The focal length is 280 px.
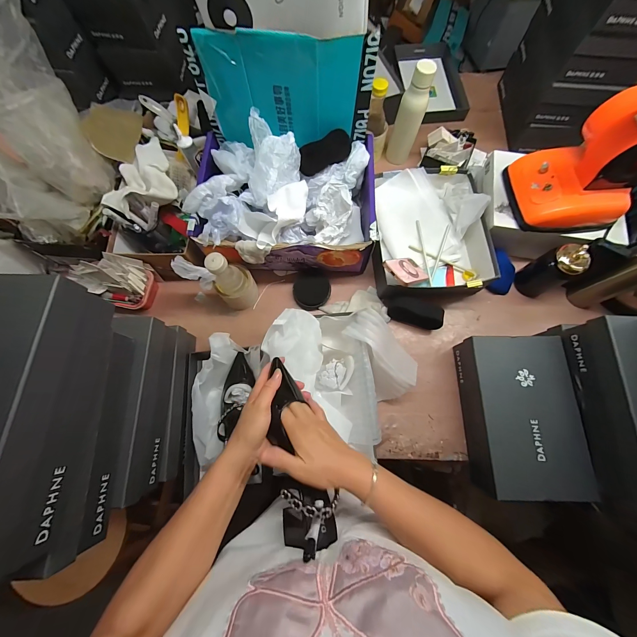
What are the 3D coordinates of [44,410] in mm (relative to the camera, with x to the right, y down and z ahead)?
(-289, 97, 293)

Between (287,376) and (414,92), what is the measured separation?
0.722 meters

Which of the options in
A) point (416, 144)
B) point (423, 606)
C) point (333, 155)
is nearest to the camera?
point (423, 606)

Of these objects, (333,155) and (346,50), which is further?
(333,155)

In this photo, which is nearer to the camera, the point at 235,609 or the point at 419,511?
the point at 235,609

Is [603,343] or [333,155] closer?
[603,343]

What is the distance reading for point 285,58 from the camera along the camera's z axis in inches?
20.15

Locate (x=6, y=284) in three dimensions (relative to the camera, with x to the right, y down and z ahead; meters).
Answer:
(-0.512, -0.056, 0.456)

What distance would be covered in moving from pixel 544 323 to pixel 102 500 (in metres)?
0.963

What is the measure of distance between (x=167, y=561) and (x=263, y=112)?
781mm

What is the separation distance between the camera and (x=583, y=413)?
52.6 cm

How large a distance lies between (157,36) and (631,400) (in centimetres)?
126.9

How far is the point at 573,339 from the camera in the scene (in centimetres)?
54.7

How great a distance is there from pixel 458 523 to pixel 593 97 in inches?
38.26

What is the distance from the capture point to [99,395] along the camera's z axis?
386mm

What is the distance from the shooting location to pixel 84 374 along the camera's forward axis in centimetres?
34.6

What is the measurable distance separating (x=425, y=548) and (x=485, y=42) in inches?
98.74

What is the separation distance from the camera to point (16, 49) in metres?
0.516

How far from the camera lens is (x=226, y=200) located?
56.1cm

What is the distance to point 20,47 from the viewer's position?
20.48 inches

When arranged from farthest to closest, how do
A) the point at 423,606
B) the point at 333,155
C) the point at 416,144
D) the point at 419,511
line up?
1. the point at 416,144
2. the point at 333,155
3. the point at 419,511
4. the point at 423,606

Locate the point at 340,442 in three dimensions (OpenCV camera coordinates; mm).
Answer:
(29, 164, 366)

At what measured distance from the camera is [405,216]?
720 millimetres
